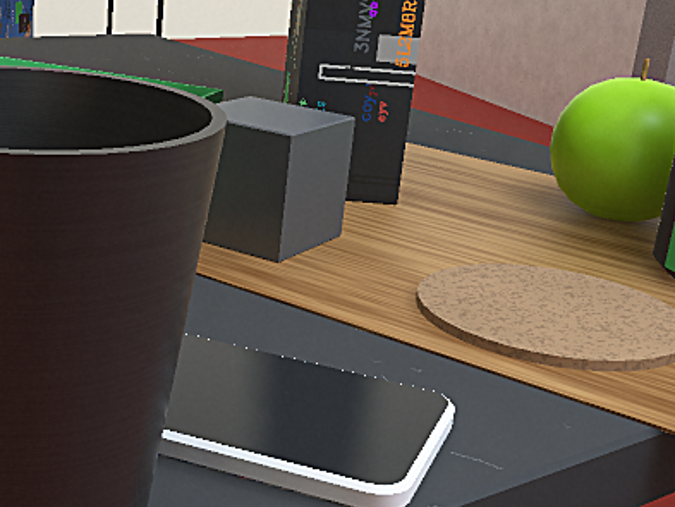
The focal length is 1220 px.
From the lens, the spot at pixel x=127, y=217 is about 8.6 inches away.
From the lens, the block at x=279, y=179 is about 19.2 inches away.
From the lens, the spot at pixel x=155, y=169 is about 8.6 inches away.
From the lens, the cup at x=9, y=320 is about 8.5 inches away.
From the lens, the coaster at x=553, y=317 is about 18.1 inches away.
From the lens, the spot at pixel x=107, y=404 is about 9.2 inches away.
